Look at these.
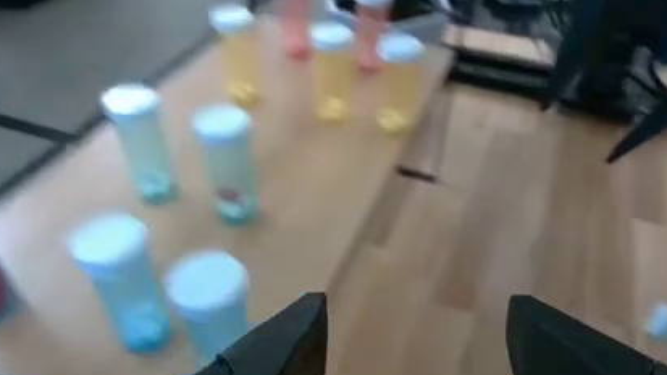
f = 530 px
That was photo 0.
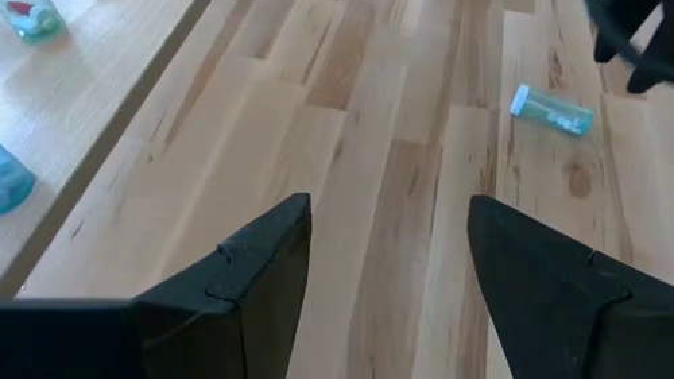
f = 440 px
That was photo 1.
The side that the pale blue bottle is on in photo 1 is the right.
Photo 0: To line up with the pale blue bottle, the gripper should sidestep left.
